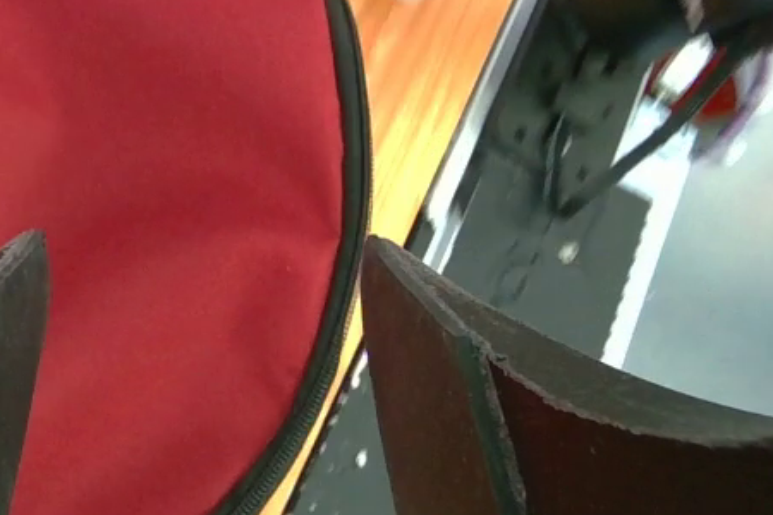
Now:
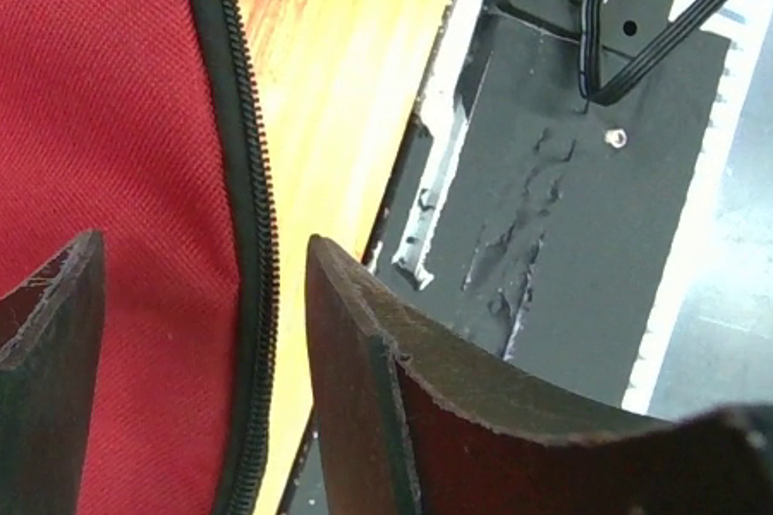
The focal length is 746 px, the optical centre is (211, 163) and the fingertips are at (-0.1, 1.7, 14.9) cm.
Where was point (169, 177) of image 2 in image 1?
[301, 165]
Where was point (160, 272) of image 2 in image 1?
[285, 231]
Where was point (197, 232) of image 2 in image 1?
[318, 205]
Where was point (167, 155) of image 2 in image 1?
[301, 151]
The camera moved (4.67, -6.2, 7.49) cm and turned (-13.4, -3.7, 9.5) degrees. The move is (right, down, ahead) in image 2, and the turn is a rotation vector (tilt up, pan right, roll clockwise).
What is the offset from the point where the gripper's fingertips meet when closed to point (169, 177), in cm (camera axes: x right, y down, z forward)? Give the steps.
Match in image 1: (301, 165)
Lens distortion: small
Corrected for the turn = (301, 165) rotated by (13.4, 3.7, -9.5) degrees = (338, -33)
Disparity in y = -33 - 177 = -210 px
Pixels from centre = -33 - 163 = -196 px
Depth = (focal length × move down - pixels from centre × move ahead) / disparity = (746 × (-6.2) - (-196) × 7.49) / (-210) = (-4625.2 - (-1468.04)) / (-210) = -3157.16 / (-210) = 15.0 cm
Right of the camera = (x - centre x) × depth / focal length = (169 - 211) × 15.0 / 746 = -0.8 cm
Down from the camera = (y - centre y) × depth / focal length = (177 - 163) × 15.0 / 746 = 0.3 cm
Offset = (right, down, depth) - fingertips = (-0.8, 0.3, 15.0) - (-0.1, 1.7, 14.9) = (-0.7, -1.4, 0.1) cm
Between the fingers? maybe
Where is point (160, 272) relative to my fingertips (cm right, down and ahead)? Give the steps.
Match in image 1: (285, 231)
Lens distortion: small
Corrected for the turn = (285, 231) rotated by (13.4, 3.7, -9.5) degrees = (331, 39)
Disparity in y = 39 - 272 = -233 px
Pixels from centre = 39 - 163 = -124 px
Depth = (focal length × move down - pixels from centre × move ahead) / disparity = (746 × (-6.2) - (-124) × 7.49) / (-233) = (-4625.2 - (-928.76)) / (-233) = -3696.44 / (-233) = 15.9 cm
Right of the camera = (x - centre x) × depth / focal length = (160 - 211) × 15.9 / 746 = -1.1 cm
Down from the camera = (y - centre y) × depth / focal length = (272 - 163) × 15.9 / 746 = 2.3 cm
Offset = (right, down, depth) - fingertips = (-1.1, 2.3, 15.9) - (-0.1, 1.7, 14.9) = (-1.0, 0.6, 1.0) cm
Between the fingers? maybe
